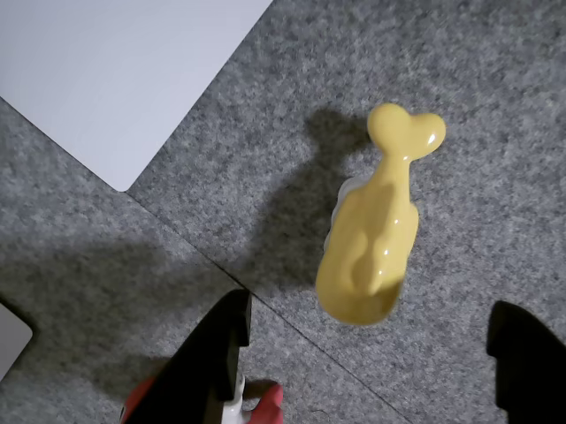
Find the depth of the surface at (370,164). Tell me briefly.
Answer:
The distance from the camera to the surface at (370,164) is 16.4 centimetres.
